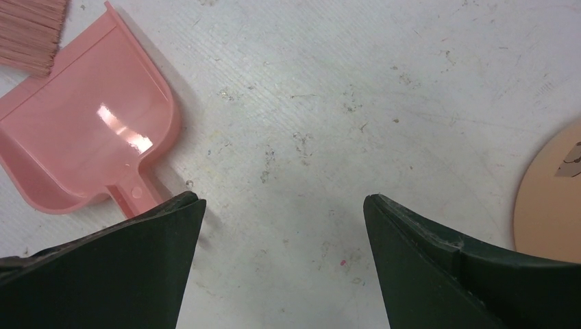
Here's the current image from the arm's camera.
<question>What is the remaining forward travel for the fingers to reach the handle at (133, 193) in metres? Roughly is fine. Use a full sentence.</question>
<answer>In the pointing direction, the distance still to close between the jaws and the handle at (133, 193) is 0.04 m.</answer>
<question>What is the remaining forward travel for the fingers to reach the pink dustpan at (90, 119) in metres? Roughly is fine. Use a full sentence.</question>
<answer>In the pointing direction, the distance still to close between the jaws and the pink dustpan at (90, 119) is 0.11 m.</answer>
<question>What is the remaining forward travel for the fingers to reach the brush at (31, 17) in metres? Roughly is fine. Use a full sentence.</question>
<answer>In the pointing direction, the distance still to close between the jaws and the brush at (31, 17) is 0.17 m.</answer>
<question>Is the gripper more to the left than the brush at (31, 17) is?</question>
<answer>No.</answer>
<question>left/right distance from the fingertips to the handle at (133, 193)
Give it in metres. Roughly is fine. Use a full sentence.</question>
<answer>Compared with the fingertips, the handle at (133, 193) sits off to the side by 0.11 m to the left.</answer>
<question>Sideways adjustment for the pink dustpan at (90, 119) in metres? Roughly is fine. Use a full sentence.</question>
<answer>The lateral shift required before the jaws line up with the pink dustpan at (90, 119) is 0.16 m to the left.</answer>
